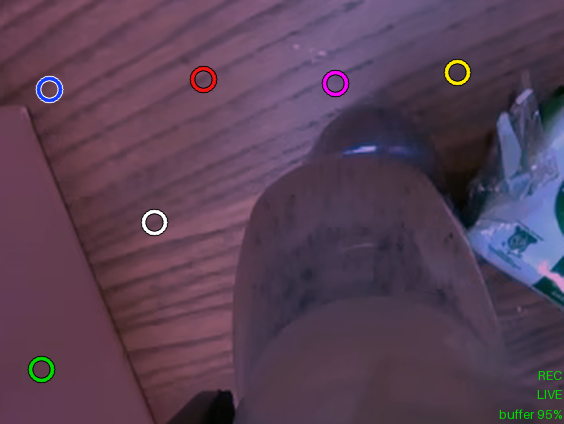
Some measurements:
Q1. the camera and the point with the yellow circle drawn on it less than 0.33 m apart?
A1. yes

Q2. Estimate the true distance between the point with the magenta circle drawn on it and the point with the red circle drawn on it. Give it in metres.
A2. I'd say 0.043 m.

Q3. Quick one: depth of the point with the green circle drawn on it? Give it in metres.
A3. It's about 0.191 m away.

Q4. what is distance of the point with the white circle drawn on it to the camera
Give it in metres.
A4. 0.221 m or so.

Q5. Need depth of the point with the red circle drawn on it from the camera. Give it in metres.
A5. That's 0.205 m.

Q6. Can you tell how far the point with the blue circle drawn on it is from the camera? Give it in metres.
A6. That's 0.218 m.

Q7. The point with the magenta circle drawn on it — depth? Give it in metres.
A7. Roughly 0.196 m.

